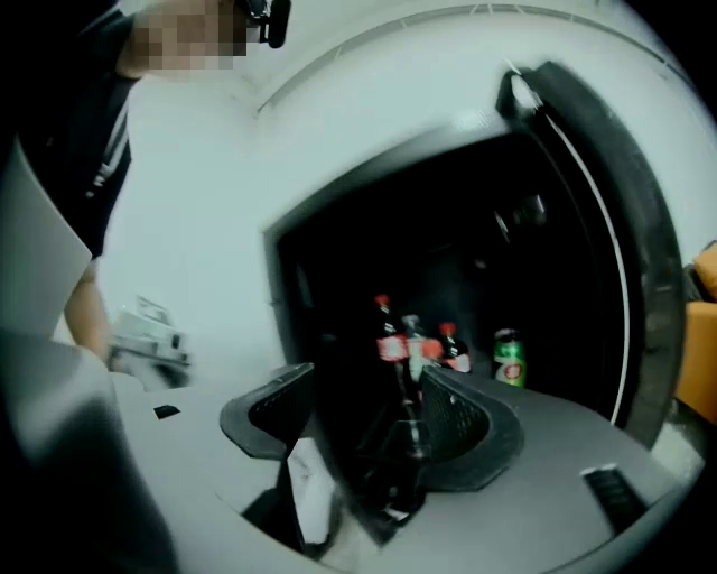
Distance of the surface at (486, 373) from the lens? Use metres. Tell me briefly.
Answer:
I'd estimate 0.259 m.
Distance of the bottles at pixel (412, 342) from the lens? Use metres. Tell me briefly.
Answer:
I'd estimate 0.334 m.
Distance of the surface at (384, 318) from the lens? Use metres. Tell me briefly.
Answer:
I'd estimate 0.335 m.
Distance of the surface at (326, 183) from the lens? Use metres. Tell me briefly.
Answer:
I'd estimate 0.180 m.
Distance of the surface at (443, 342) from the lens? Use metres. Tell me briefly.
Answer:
I'd estimate 0.297 m.
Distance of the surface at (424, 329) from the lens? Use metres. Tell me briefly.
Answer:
I'd estimate 0.355 m.
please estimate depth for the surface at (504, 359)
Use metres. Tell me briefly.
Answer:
The depth is 0.215 m.
